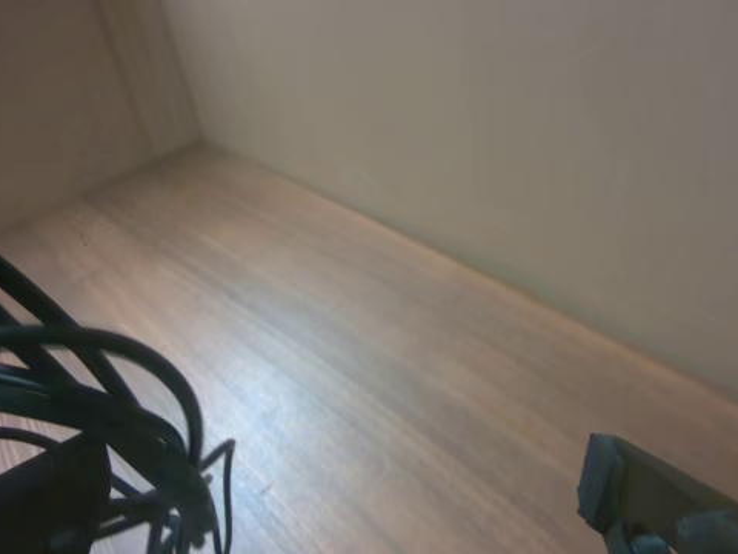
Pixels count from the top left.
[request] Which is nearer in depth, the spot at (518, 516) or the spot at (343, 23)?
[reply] the spot at (518, 516)
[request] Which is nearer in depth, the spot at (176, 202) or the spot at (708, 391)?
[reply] the spot at (708, 391)
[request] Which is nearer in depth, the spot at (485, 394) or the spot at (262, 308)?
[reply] the spot at (485, 394)
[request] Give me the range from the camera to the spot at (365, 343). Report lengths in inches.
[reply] about 23.7 inches
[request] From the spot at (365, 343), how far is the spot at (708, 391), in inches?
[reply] about 14.3 inches
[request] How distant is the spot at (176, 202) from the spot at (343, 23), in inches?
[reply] about 17.7 inches
